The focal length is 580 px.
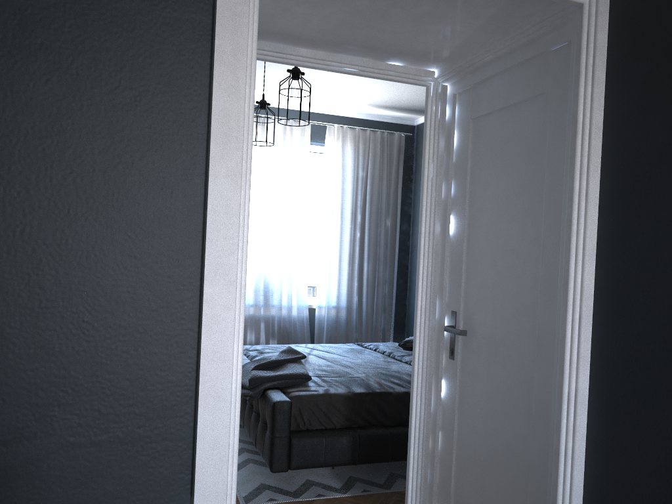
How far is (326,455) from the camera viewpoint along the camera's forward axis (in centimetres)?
334

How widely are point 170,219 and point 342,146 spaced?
5.10m

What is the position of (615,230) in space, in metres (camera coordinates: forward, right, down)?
(1.66, 0.80, -0.09)

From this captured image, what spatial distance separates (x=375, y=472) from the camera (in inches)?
148

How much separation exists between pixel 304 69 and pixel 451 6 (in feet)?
11.0

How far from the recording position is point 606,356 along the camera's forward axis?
1.67 metres

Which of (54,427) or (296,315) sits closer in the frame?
(54,427)

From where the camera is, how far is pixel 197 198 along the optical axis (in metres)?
1.37

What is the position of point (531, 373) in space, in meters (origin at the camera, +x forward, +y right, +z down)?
(2.02, 0.68, 0.39)

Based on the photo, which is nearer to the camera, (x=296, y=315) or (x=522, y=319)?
(x=522, y=319)

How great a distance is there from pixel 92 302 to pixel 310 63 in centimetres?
152

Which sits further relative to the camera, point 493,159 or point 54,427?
point 493,159

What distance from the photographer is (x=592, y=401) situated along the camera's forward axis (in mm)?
1715

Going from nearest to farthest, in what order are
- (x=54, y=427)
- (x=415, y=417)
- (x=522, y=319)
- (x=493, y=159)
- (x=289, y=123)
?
(x=54, y=427) → (x=522, y=319) → (x=493, y=159) → (x=415, y=417) → (x=289, y=123)

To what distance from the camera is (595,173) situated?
1716mm

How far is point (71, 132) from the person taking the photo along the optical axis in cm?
128

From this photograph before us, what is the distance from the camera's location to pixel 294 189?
6166 mm

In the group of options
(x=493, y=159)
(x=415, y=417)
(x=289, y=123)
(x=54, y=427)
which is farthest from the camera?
(x=289, y=123)

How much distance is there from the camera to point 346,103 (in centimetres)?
619

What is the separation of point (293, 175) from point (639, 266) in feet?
15.9

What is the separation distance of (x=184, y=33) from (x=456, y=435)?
1.89 m

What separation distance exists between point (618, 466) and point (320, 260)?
4.78m

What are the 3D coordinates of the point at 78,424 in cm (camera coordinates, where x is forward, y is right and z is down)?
(130, -58, 36)
